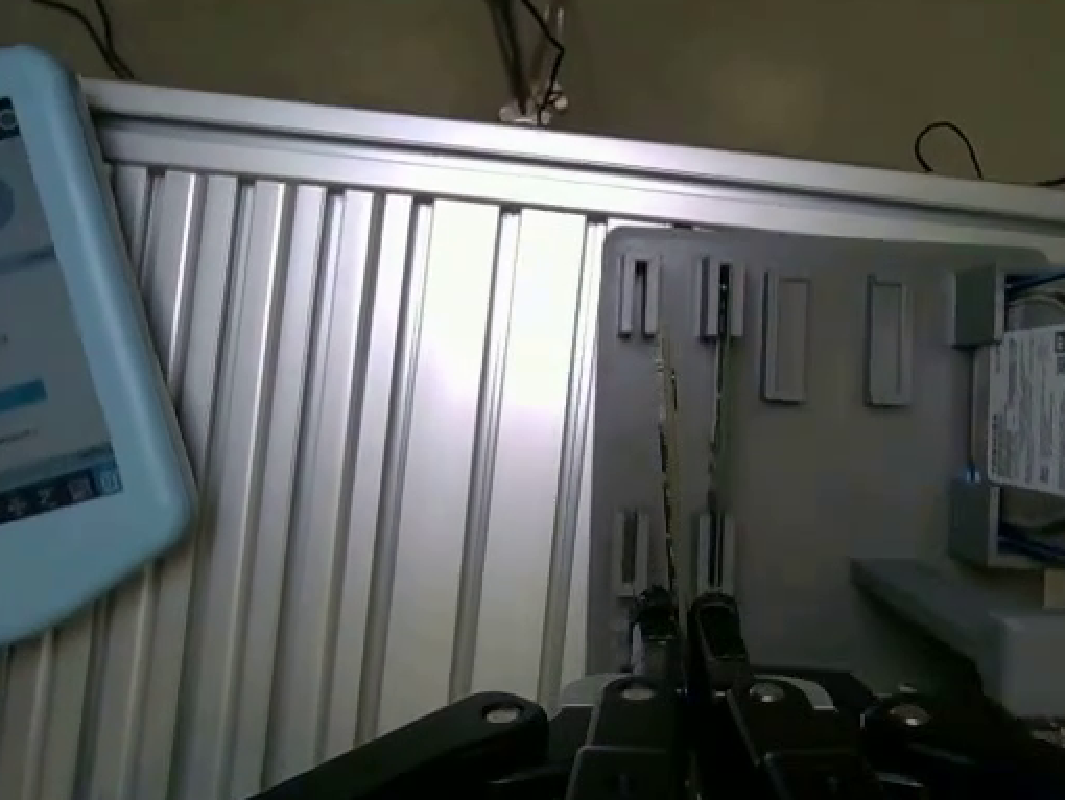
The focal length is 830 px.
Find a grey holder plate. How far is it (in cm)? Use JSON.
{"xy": [784, 477], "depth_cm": 36.2}
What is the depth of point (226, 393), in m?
0.364
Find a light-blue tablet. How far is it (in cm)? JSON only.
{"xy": [13, 328], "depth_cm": 32.3}
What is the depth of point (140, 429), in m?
0.322
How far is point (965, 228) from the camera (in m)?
0.383
